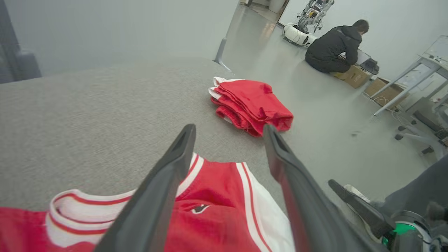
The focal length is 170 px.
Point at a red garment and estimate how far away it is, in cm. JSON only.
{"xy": [247, 102], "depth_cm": 30.7}
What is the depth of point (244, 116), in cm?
29.1
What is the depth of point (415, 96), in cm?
232.8
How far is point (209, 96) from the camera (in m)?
0.354
